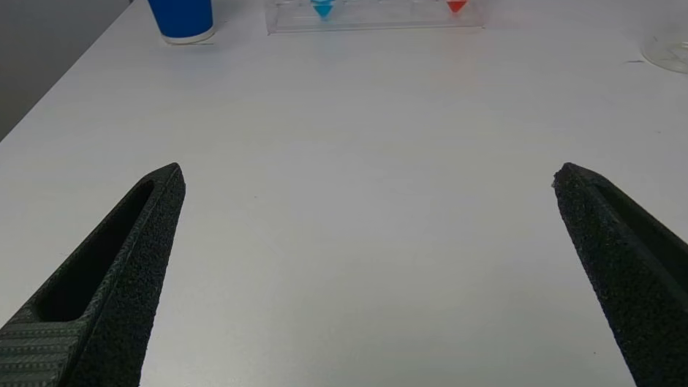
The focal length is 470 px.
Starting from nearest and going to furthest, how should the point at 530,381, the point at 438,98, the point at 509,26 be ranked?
the point at 530,381 → the point at 438,98 → the point at 509,26

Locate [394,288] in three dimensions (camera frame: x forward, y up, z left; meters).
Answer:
(0.263, -0.053, -0.028)

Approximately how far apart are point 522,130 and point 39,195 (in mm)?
365

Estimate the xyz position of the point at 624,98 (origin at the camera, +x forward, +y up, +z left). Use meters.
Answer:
(0.409, 0.082, -0.241)

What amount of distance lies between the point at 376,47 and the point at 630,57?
0.819 feet

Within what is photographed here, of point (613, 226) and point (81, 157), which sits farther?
point (81, 157)

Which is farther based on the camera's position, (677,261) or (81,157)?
(81,157)

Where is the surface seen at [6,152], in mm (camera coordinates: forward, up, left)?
(370, 33, 272)

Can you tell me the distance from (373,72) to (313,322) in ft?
0.92

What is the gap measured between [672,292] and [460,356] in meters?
0.16

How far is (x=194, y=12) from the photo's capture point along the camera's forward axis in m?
0.50

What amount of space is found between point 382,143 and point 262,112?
111mm

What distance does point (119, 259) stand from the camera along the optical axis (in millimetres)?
86

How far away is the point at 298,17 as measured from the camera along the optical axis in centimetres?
54.2

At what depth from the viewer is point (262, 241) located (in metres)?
0.29

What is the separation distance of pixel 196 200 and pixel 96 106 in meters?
0.18

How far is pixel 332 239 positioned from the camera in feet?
0.96

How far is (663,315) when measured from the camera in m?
0.08

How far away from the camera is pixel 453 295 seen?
259mm

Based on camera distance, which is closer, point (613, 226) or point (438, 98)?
point (613, 226)

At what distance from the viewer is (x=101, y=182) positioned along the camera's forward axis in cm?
33.8

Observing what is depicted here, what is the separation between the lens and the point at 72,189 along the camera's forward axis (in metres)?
0.33

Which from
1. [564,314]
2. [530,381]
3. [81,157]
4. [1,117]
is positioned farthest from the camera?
[1,117]
